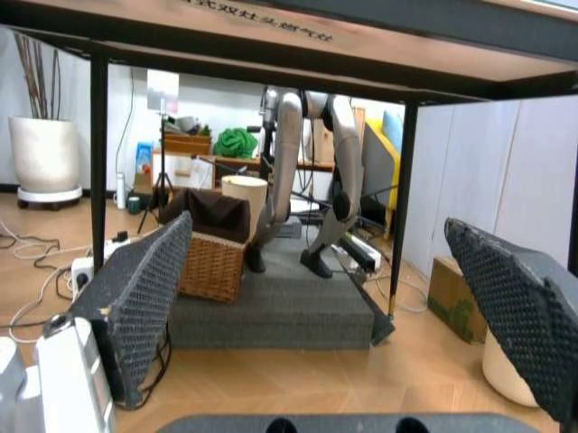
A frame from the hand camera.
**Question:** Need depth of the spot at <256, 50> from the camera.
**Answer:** 0.72 m

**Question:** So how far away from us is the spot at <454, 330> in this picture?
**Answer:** 1.31 m

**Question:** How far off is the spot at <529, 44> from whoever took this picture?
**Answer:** 0.41 m

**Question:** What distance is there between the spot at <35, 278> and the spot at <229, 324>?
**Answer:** 0.99 m

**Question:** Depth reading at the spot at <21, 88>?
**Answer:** 2.29 m

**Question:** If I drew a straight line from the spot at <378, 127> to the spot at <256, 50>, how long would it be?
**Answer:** 2.16 m

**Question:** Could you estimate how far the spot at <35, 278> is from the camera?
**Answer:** 1.32 m

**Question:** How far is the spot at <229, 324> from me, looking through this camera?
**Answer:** 1.06 m

